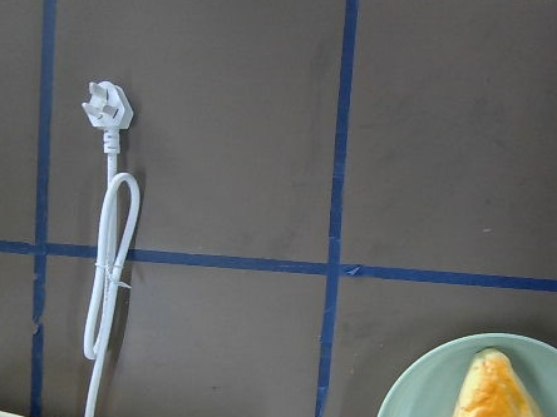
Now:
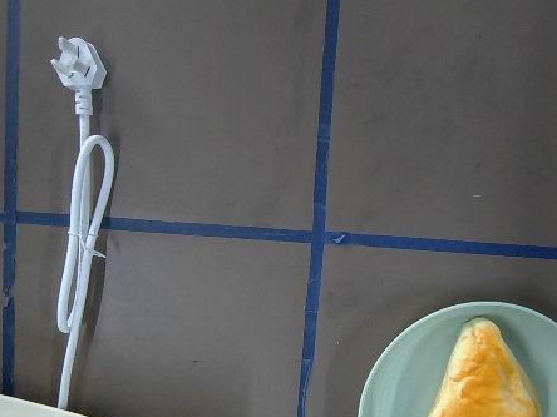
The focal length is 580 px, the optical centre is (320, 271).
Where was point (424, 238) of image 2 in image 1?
[436, 271]
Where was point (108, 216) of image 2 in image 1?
[133, 248]
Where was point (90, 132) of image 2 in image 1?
[118, 169]
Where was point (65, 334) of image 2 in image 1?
[91, 361]
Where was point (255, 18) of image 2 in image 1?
[274, 62]
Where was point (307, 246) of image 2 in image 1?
[323, 277]
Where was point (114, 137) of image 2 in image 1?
[140, 173]
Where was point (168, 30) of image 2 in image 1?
[193, 74]
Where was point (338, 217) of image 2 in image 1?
[352, 250]
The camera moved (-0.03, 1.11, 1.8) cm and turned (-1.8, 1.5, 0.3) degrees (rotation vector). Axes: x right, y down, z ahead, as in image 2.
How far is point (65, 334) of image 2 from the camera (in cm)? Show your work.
Same point in image 1: (91, 361)
Lens distortion: small
Corrected for the turn = (91, 361) rotated by (1.8, -1.5, -0.3) degrees = (75, 345)
Shift in y = 345 - 334 = 11 px
Pixels from centre = 345 - 271 = 74 px
Depth = (focal length * move down - pixels from centre * move ahead) / shift = (580 * 1.11 - 74 * 1.8) / 11 = (643.8 - 133.2) / 11 = 510.6 / 11 = 46.4 cm
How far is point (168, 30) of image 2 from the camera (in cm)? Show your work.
Same point in image 1: (193, 74)
Lens distortion: small
Corrected for the turn = (193, 74) rotated by (1.8, -1.5, -0.3) degrees = (174, 53)
Shift in y = 53 - 30 = 23 px
Pixels from centre = 53 - 271 = -218 px
Depth = (focal length * move down - pixels from centre * move ahead) / shift = (580 * 1.11 - (-218) * 1.8) / 23 = (643.8 - (-392.4)) / 23 = 1036.2 / 23 = 45.1 cm
